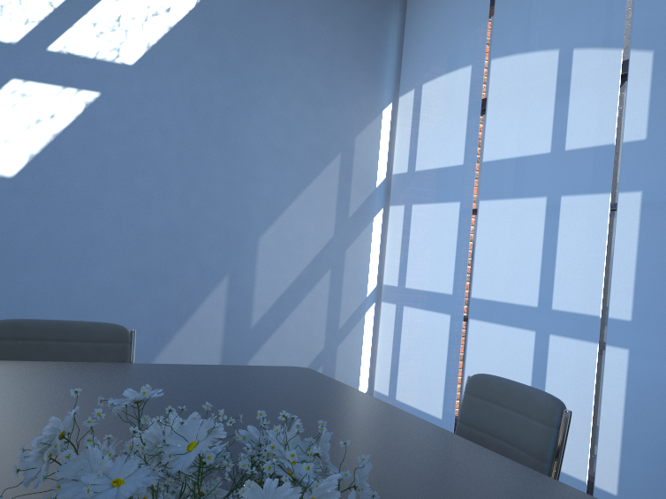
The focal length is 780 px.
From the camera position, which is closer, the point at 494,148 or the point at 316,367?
the point at 494,148

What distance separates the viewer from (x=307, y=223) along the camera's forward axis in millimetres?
6002

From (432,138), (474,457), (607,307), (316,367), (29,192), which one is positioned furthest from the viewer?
(316,367)

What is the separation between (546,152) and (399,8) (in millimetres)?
2435

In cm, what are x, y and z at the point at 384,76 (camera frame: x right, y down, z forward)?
(41, -138, 622)

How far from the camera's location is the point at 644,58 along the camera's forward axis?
12.2ft

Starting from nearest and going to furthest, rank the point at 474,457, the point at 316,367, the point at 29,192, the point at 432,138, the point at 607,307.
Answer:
the point at 474,457, the point at 607,307, the point at 29,192, the point at 432,138, the point at 316,367

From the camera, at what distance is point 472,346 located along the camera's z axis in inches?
193

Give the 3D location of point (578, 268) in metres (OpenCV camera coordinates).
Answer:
(1.29, 0.10, 4.03)

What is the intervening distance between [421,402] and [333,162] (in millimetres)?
1957

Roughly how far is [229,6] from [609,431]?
3925 millimetres

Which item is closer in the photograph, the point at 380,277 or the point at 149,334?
the point at 149,334

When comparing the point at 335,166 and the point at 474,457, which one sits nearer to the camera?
the point at 474,457

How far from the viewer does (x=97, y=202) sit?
543 cm

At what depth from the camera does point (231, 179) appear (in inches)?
227

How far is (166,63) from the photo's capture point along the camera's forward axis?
5.58m

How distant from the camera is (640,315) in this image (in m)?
3.59

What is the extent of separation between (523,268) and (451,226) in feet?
2.88

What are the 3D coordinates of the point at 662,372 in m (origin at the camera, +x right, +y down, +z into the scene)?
(1.48, 0.55, 3.45)

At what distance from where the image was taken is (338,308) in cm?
612

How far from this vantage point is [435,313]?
535 centimetres

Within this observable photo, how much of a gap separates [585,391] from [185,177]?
316cm

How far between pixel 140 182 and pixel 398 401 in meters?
2.42
